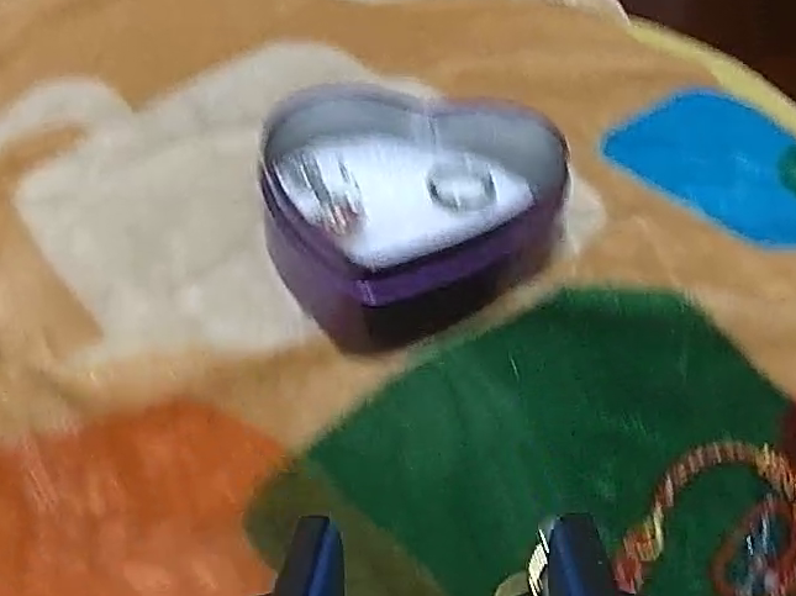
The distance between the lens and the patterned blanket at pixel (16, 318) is 210 mm.
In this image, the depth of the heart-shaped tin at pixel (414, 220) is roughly 228 mm.
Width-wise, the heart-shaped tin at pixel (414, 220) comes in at 88 mm.
